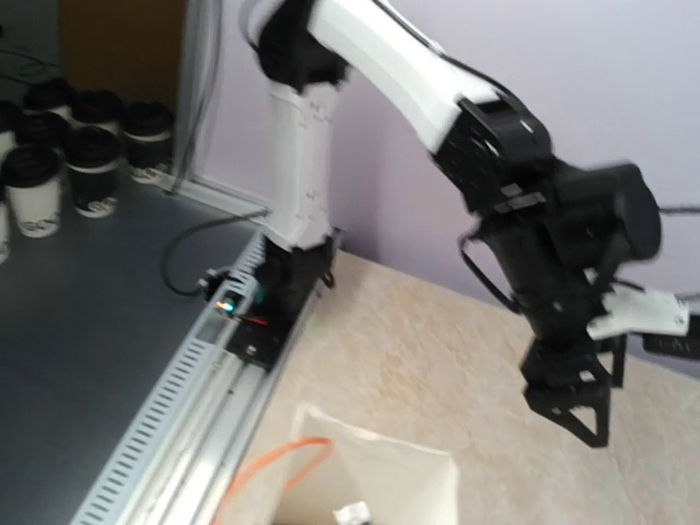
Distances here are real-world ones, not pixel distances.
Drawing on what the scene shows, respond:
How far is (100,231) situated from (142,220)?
0.07m

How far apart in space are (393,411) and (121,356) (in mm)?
348

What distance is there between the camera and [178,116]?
85.8 cm

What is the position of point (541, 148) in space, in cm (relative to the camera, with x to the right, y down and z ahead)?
(14.7, -8.6, 40.0)

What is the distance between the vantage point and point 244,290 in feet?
2.59

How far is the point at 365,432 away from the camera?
368 millimetres

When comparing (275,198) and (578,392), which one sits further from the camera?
(275,198)

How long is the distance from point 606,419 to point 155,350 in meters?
0.52

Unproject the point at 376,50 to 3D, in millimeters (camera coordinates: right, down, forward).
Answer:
(26, -174, 441)

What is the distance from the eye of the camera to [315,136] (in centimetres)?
57.9

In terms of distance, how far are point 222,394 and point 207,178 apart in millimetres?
421

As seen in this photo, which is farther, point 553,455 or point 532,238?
point 553,455

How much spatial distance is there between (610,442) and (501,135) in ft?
1.85

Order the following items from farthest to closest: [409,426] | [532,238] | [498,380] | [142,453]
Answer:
[498,380] → [409,426] → [142,453] → [532,238]

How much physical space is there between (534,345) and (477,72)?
0.23 meters

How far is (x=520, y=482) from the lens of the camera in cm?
65.6

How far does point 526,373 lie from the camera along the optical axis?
1.397 feet

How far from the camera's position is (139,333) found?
0.69 meters

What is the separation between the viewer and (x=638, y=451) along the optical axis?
72.8 centimetres

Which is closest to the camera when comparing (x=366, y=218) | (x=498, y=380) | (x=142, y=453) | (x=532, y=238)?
(x=532, y=238)

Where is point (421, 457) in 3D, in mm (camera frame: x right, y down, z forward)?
(52, 131, 363)

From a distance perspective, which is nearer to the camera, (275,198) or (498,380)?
(275,198)

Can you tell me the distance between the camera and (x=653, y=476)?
69.9 centimetres
